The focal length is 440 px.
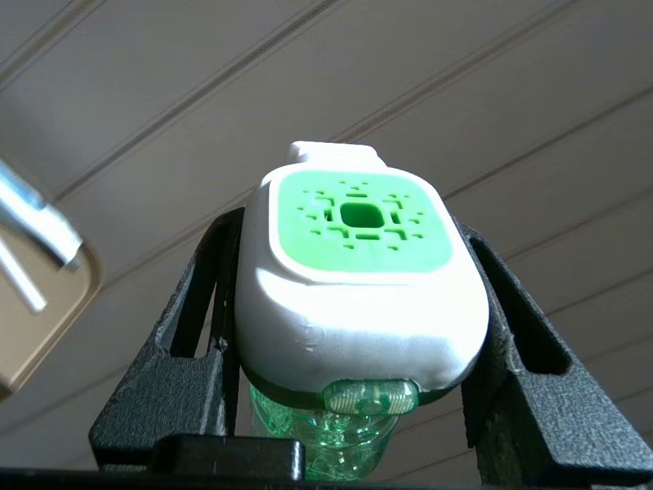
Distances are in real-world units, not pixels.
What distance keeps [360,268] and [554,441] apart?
39mm

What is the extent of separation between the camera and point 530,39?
417 mm

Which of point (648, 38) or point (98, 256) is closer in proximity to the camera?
point (648, 38)

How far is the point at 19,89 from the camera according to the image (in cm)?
41.4

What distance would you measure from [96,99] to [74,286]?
0.193 meters

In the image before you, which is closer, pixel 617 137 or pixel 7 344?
pixel 7 344

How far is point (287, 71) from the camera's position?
420 millimetres

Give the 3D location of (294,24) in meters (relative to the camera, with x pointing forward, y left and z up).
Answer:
(0.400, 0.030, 0.202)

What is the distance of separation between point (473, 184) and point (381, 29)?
19.4 cm

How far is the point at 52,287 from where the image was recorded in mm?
429

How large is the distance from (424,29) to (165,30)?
23.8 centimetres

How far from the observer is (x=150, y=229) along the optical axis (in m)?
0.498

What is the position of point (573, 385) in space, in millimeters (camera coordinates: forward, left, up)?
(72, -40, -23)

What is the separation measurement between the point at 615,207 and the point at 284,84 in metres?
0.402

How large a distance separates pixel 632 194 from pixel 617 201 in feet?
0.056

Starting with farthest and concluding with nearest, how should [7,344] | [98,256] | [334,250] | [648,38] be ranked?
[98,256] > [648,38] > [7,344] > [334,250]

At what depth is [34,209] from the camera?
0.451 metres

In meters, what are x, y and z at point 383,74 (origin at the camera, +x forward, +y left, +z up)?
(0.427, -0.054, 0.165)

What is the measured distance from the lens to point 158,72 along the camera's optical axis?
0.413 m

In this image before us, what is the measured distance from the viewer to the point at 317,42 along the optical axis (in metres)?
0.409

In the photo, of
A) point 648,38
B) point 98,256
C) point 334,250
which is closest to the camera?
point 334,250

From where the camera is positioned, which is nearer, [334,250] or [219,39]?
[334,250]

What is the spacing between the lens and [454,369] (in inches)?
3.04
